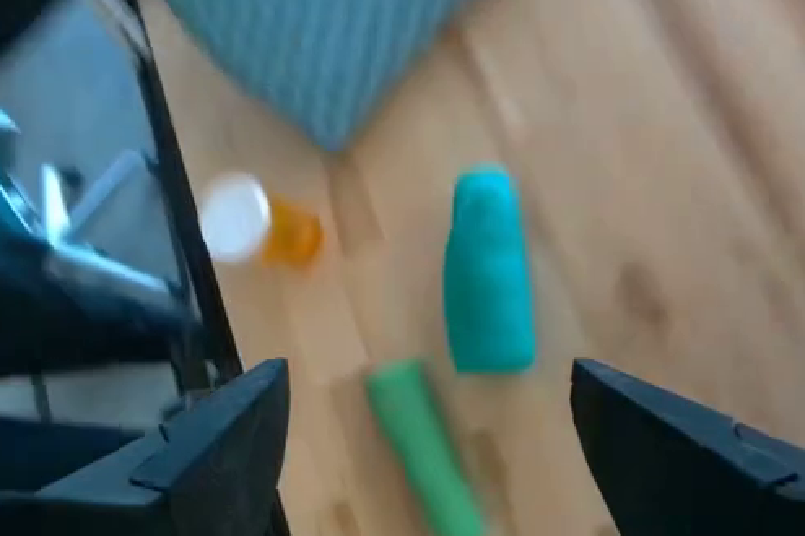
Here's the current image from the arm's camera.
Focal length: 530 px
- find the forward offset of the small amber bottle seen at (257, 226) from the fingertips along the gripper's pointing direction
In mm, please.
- Around 192 millimetres
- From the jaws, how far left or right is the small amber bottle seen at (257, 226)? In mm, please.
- Left by 83 millimetres
